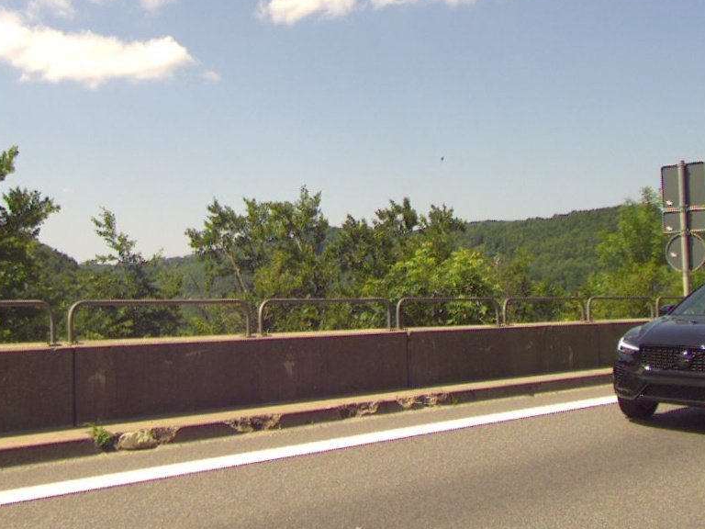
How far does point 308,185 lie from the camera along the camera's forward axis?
2389 centimetres

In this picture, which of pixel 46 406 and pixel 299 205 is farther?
pixel 299 205

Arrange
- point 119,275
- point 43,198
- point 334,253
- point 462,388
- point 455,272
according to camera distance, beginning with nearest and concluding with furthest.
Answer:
point 462,388 → point 43,198 → point 119,275 → point 455,272 → point 334,253

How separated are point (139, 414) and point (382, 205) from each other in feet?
48.2

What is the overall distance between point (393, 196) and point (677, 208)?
6.39 meters

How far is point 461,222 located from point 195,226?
21.7 feet

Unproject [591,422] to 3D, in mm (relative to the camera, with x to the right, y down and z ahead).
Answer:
(2477, 1615, 10221)

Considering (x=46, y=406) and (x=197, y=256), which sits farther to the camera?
(x=197, y=256)

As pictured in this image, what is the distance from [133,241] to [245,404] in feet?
26.0

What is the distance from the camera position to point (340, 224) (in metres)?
21.4

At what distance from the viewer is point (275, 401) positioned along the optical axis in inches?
384

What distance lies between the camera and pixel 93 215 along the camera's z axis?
17.1 m

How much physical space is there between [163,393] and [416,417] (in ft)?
9.27

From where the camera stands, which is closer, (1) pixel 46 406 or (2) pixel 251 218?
(1) pixel 46 406

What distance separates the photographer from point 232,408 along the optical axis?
927 centimetres

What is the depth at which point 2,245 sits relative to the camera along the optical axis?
14202 mm

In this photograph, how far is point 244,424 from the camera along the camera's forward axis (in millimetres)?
8753

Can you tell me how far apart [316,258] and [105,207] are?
653 cm

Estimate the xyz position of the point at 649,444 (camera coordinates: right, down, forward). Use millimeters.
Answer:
(2662, 1586, 8904)

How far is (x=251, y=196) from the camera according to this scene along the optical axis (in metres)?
22.3

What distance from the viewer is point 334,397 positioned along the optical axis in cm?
1035

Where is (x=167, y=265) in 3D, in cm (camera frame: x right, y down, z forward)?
(-374, 2, 1803)

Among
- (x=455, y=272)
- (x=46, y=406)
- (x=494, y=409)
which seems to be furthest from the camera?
(x=455, y=272)
